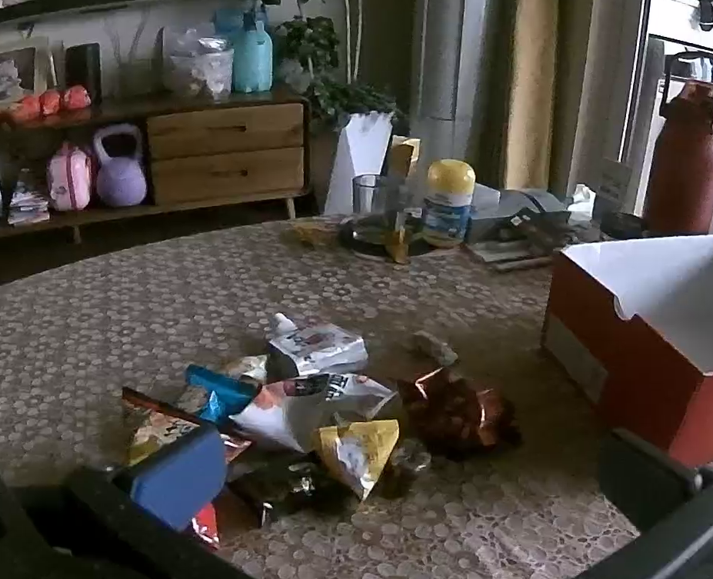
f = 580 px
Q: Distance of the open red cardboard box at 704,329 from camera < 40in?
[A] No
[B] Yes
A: B
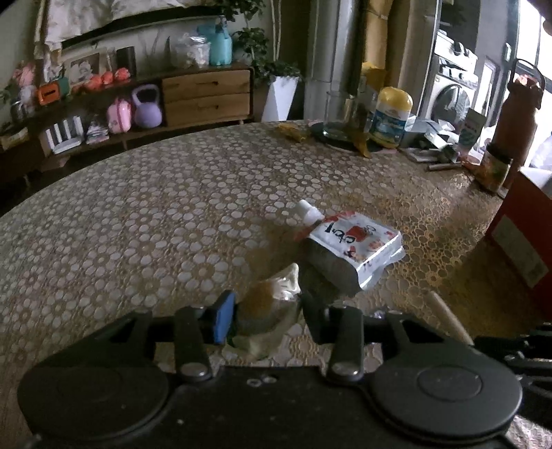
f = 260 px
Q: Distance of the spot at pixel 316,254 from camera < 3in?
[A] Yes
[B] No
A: B
